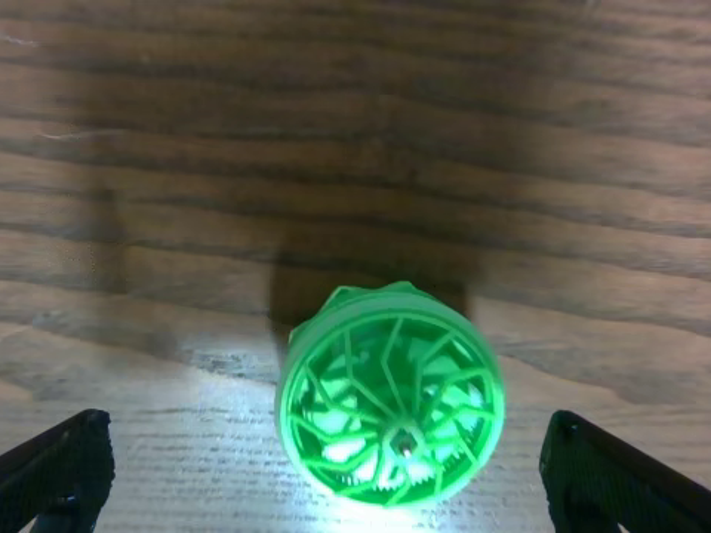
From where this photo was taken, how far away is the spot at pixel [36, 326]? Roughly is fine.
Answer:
roughly 119 mm
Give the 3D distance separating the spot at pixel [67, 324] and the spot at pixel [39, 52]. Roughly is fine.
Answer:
roughly 67 mm
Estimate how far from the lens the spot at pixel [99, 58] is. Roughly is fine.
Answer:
roughly 108 mm
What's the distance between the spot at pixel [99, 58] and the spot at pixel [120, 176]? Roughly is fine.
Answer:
roughly 28 mm
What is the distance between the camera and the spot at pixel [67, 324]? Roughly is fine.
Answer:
roughly 120 mm
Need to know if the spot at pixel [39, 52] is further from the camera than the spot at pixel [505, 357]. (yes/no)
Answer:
no
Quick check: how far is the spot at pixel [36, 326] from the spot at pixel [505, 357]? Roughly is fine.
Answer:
roughly 125 mm
